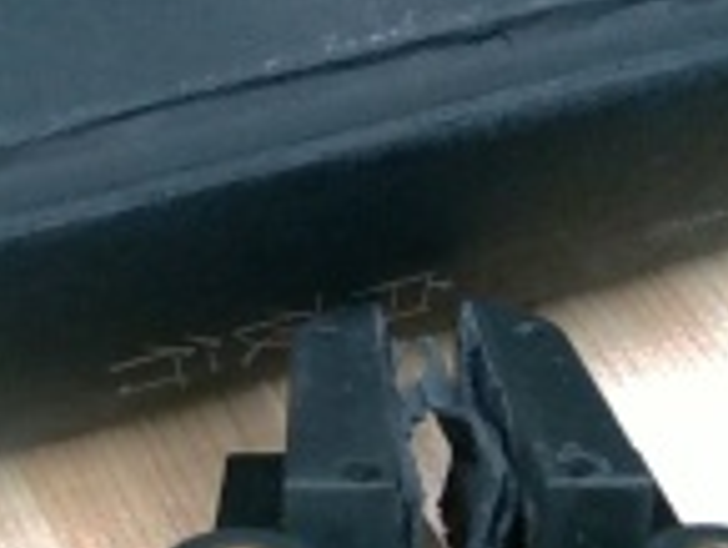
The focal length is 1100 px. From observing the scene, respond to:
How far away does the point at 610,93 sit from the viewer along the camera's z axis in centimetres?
8.4

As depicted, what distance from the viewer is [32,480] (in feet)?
0.38

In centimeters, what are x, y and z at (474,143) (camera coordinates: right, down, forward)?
(0.8, -1.0, 8.2)

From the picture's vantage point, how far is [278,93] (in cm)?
7.9

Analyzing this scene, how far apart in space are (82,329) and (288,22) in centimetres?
2.8

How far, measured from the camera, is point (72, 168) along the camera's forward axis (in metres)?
0.07

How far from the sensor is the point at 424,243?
0.09 m

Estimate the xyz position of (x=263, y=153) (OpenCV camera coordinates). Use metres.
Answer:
(-0.007, -0.009, 0.078)

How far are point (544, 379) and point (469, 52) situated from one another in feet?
0.08

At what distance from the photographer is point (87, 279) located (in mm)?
79

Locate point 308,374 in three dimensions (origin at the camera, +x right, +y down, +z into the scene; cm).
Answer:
(-0.4, 0.7, 8.0)

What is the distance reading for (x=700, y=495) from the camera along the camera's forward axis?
0.12m

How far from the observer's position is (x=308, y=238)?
3.30 inches

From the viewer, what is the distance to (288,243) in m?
0.08
